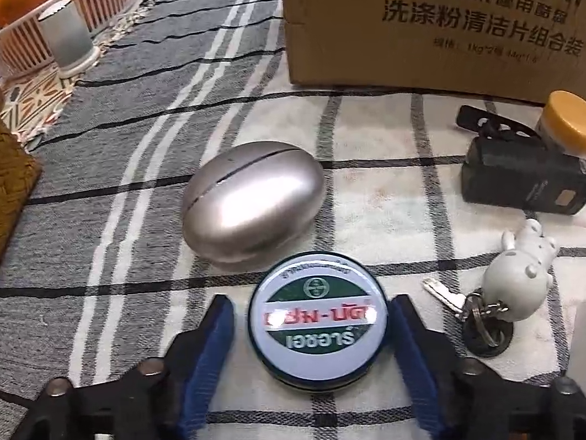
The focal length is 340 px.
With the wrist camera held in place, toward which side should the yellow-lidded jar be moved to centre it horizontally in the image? left
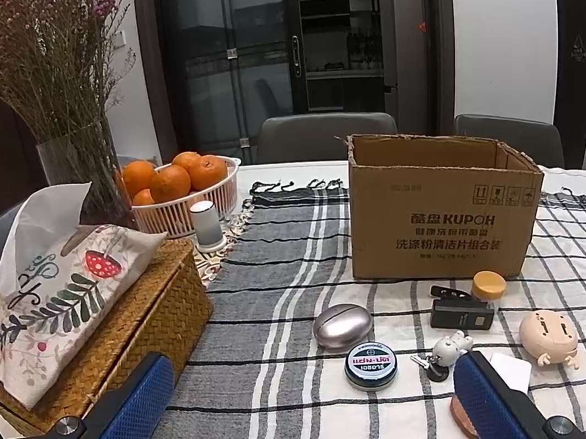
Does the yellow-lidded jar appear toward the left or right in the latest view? right
